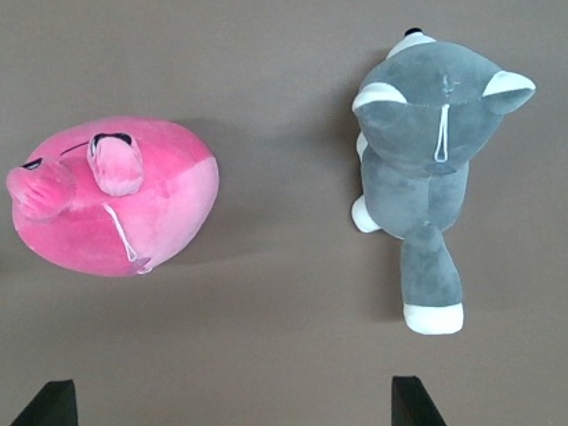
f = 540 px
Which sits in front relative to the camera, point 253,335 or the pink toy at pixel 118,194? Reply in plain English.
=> In this photo, of point 253,335 and the pink toy at pixel 118,194, the one closer to the camera is the pink toy at pixel 118,194.
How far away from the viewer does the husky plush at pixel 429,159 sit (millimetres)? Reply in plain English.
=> The husky plush at pixel 429,159 sits 439 mm from the camera.
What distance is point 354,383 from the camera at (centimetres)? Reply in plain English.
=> In camera coordinates, point 354,383 has a depth of 60.4 cm.
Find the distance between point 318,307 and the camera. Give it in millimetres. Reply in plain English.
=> In this image, the depth of point 318,307 is roughly 592 mm.
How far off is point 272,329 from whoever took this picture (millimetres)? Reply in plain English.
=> Point 272,329 lies at roughly 595 mm from the camera.
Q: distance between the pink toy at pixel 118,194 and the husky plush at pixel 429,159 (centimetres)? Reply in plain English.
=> The direct distance between the pink toy at pixel 118,194 and the husky plush at pixel 429,159 works out to 24.8 cm.
